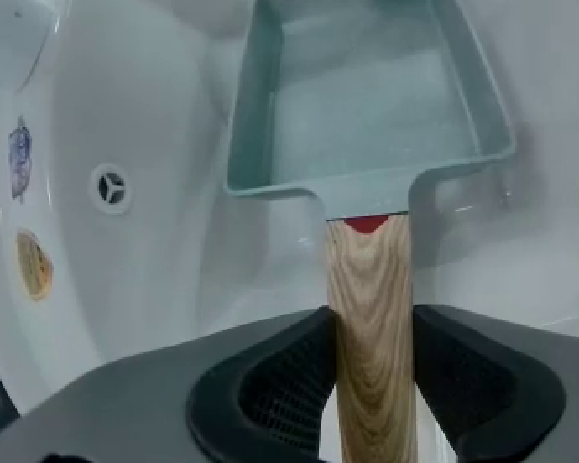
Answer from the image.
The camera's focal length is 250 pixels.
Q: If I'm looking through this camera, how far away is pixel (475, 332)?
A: 6.0 centimeters.
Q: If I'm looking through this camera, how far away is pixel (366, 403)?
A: 9.0 centimeters.
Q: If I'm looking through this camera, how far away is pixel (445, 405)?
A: 7.0 centimeters.
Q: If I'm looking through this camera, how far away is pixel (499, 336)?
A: 5.5 centimeters.
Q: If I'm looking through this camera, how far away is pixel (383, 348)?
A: 9.0 centimeters.
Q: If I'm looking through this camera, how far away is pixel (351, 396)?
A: 9.4 centimeters.
